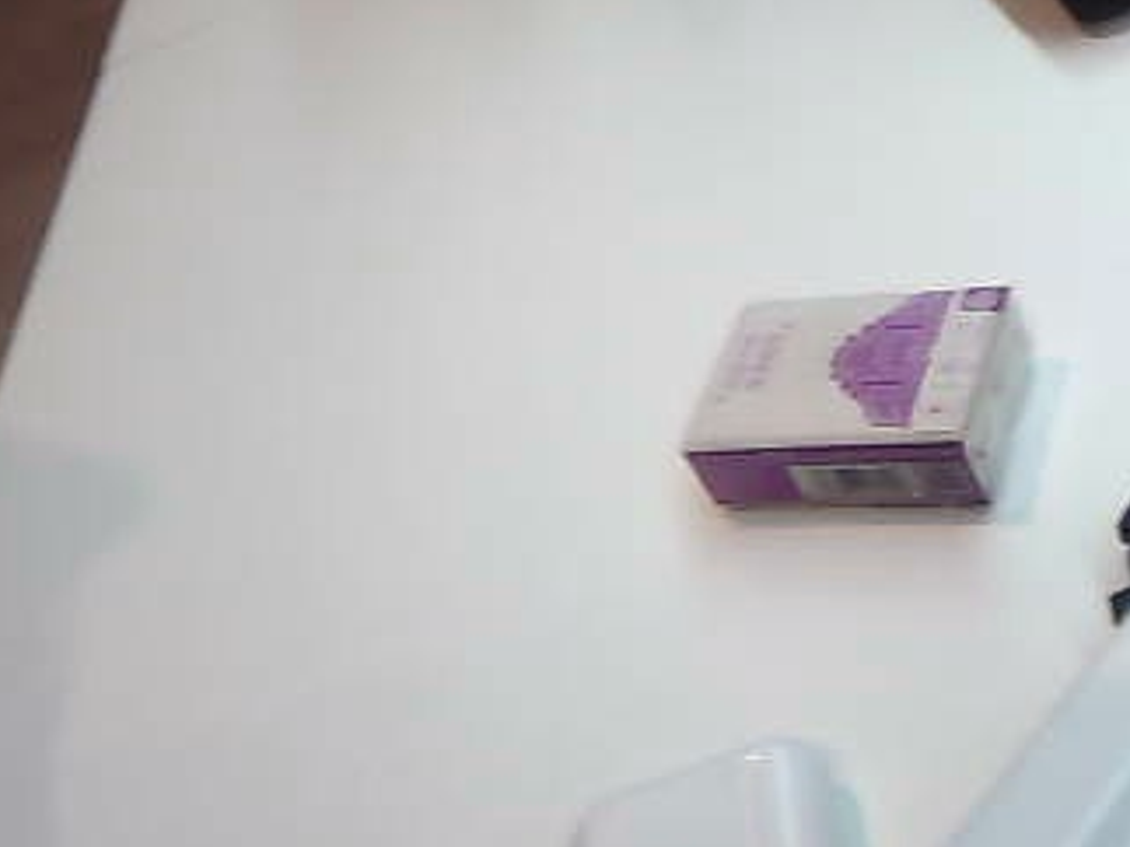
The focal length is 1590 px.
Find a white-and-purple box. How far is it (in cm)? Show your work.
Location: (865, 397)
Edge pixels: (701, 397), (1019, 397)
Size in the image = 1019 - 701 = 318 px
Physical size ≈ 7.9 cm
Depth = focal length · physical size / size in the image = 1590 · 7.9 / 318 = 39.5 cm
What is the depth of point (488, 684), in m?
0.390
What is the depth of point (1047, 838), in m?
0.282
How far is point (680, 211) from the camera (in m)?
0.527
